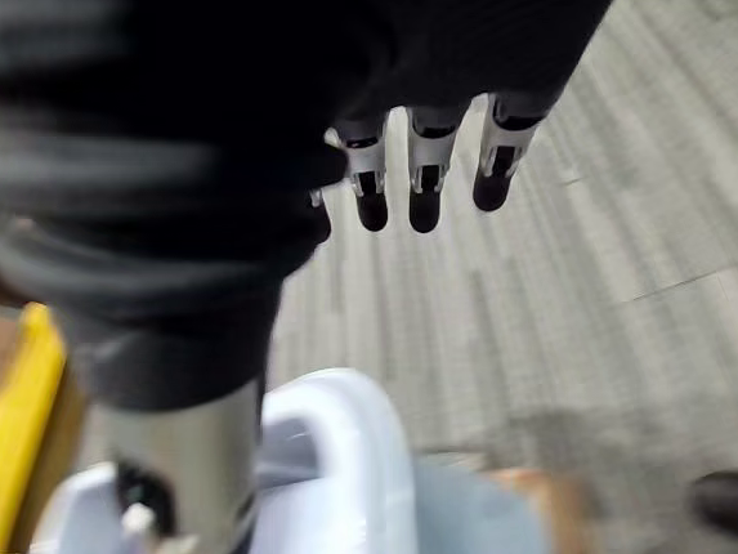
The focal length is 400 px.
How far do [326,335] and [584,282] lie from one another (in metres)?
0.55

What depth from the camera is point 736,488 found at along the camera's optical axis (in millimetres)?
459

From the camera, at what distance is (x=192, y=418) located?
9.6 centimetres

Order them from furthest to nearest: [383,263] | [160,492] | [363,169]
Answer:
[383,263] → [363,169] → [160,492]

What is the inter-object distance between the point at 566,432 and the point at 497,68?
2.086ft

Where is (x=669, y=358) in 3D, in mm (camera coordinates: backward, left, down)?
(-563, -416, 114)

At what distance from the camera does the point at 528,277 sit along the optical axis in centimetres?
73.3

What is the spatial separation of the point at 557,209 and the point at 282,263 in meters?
0.78

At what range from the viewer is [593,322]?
0.64m

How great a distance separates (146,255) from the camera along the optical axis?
73 millimetres

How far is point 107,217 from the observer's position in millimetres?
66

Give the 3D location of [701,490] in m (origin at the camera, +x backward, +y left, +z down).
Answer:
(-0.481, -0.403, 0.259)

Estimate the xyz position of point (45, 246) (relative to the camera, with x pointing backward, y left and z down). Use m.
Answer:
(-0.071, 0.056, -0.005)

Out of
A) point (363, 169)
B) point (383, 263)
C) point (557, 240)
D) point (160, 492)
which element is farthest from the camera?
point (383, 263)

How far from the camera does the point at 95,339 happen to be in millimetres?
82

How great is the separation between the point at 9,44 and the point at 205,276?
0.04 meters

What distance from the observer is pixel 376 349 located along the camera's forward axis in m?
0.86

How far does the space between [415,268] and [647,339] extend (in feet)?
1.45

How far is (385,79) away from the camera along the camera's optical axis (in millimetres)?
78

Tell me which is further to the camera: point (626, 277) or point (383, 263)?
point (383, 263)

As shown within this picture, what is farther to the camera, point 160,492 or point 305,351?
point 305,351

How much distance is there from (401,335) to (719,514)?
0.53 meters
